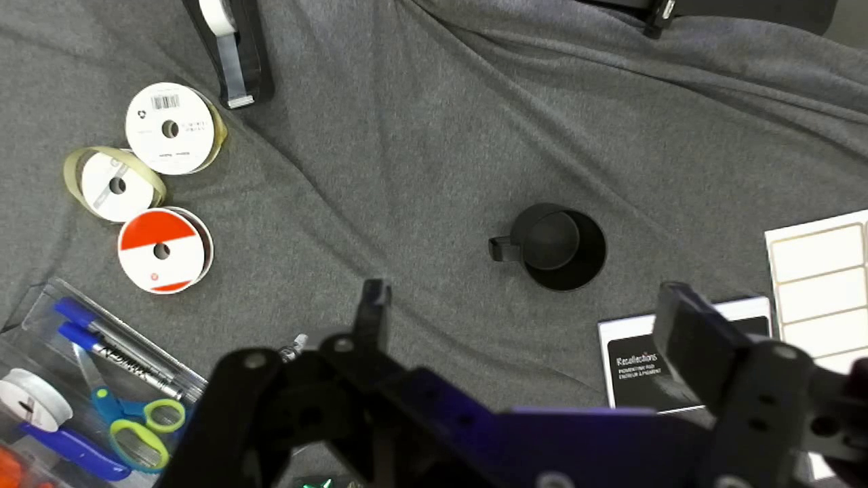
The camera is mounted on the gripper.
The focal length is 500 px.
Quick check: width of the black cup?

10.7 cm

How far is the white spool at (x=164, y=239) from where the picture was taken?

56.5 cm

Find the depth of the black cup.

56.7 cm

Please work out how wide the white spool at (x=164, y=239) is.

10.4 cm

